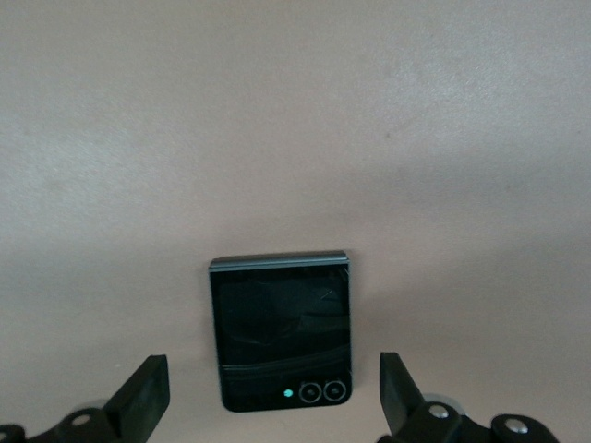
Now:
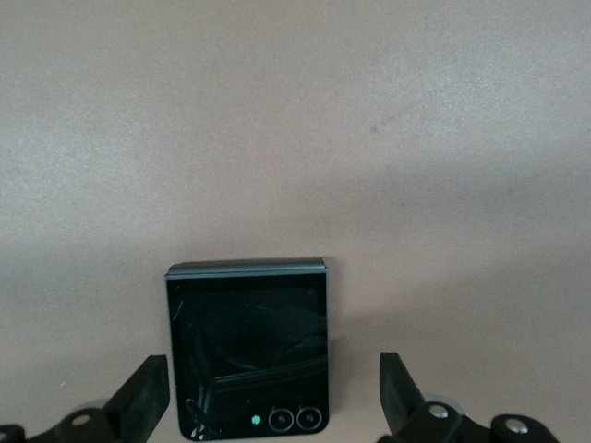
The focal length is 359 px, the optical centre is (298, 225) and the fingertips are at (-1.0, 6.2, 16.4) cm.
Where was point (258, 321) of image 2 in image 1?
[288, 307]
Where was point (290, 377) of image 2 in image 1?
[317, 355]
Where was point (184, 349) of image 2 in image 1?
[225, 332]
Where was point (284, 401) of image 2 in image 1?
[313, 377]
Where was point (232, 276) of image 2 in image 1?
[265, 268]
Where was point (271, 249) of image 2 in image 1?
[298, 244]
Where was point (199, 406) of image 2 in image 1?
[239, 382]
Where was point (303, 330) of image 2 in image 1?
[328, 314]
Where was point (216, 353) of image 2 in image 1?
[252, 335]
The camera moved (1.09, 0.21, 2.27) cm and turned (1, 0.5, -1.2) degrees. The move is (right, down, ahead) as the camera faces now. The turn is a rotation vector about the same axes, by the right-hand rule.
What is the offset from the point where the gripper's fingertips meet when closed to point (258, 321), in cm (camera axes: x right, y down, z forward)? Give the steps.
In image 1: (288, 307)
Lens distortion: small
Corrected for the turn = (288, 307) rotated by (-1, -0.5, 1.2) degrees = (283, 313)
Shift in x = 283 − 258 = 25 px
Pixels from centre = 283 − 298 = -15 px
Depth = (focal length × move right − pixels from centre × move ahead) ÷ shift = (359 × 1.09 − (-15) × 2.27) ÷ 25 = (391.31 − (-34.05)) ÷ 25 = 425.36 ÷ 25 = 17.0 cm
Right of the camera = (x − centre x) × depth ÷ focal length = (258 − 298) × 17.0 ÷ 359 = -1.9 cm
Down from the camera = (y − centre y) × depth ÷ focal length = (321 − 225) × 17.0 ÷ 359 = 4.5 cm
Offset = (right, down, depth) − fingertips = (-1.9, 4.5, 17.0) − (-1.0, 6.2, 16.4) = (-0.9, -1.7, 0.6) cm
Between the fingers? maybe
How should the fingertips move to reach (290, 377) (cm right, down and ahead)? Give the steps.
In image 1: (317, 355)
Lens distortion: small
Corrected for the turn = (317, 355) rotated by (-1, -0.5, 1.2) degrees = (311, 362)
Shift in x = 311 − 290 = 21 px
Pixels from centre = 311 − 298 = 13 px
Depth = (focal length × move right − pixels from centre × move ahead) ÷ shift = (359 × 1.09 − 13 × 2.27) ÷ 21 = (391.31 − 29.51) ÷ 21 = 361.8 ÷ 21 = 17.2 cm
Right of the camera = (x − centre x) × depth ÷ focal length = (290 − 298) × 17.2 ÷ 359 = -0.4 cm
Down from the camera = (y − centre y) × depth ÷ focal length = (377 − 225) × 17.2 ÷ 359 = 7.3 cm
Offset = (right, down, depth) − fingertips = (-0.4, 7.3, 17.2) − (-1.0, 6.2, 16.4) = (0.6, 1.1, 0.8) cm
Between the fingers? maybe
